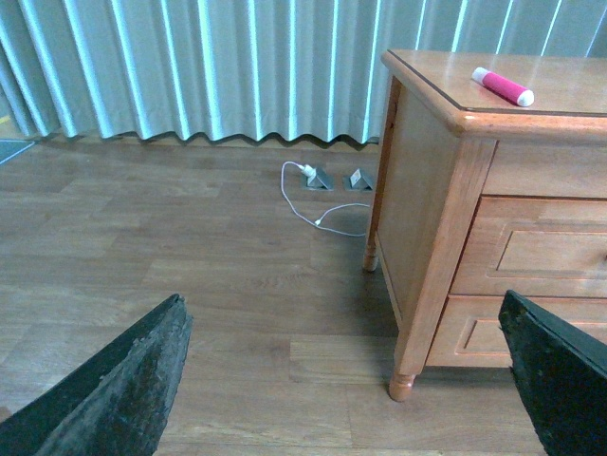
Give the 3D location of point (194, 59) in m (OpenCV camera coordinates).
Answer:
(-0.419, -0.674, 1.457)

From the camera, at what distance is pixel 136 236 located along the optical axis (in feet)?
3.510

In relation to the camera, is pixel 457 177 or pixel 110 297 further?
pixel 110 297

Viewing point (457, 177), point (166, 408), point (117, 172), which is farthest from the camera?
point (117, 172)

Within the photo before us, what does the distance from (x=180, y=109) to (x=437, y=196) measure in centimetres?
136.8

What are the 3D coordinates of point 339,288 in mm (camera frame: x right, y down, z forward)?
(88, 133, 923)

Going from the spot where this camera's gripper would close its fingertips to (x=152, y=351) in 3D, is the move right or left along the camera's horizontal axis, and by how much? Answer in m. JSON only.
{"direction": "left", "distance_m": 0.041}

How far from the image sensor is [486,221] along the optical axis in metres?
0.441

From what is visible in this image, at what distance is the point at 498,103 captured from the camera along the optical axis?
0.384 meters

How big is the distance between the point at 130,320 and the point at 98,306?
9.6 cm

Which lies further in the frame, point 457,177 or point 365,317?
point 365,317

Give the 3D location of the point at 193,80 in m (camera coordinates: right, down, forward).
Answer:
(-0.437, -0.614, 1.509)

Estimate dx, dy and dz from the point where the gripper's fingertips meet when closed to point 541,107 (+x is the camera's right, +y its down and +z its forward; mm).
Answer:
(227, -146, 270)

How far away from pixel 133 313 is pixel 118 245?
278 mm

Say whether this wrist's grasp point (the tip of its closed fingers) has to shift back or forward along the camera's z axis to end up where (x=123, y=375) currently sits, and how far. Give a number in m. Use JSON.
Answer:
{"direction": "back", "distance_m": 0.030}

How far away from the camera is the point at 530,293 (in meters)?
0.504

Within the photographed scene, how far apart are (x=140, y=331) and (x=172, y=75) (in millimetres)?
1596

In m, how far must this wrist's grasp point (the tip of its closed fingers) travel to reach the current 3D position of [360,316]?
0.771

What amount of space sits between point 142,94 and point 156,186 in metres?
0.476

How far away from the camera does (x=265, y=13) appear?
1.380 m

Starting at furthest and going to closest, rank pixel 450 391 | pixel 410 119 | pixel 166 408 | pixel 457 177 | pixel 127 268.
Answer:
pixel 127 268 > pixel 450 391 > pixel 410 119 > pixel 457 177 > pixel 166 408

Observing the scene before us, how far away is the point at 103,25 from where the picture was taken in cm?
137.8

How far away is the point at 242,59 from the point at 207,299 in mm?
1024

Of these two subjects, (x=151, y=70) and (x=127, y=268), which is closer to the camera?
(x=127, y=268)

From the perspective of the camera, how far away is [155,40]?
4.645ft

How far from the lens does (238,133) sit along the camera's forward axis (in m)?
1.658

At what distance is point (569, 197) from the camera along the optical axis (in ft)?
1.386
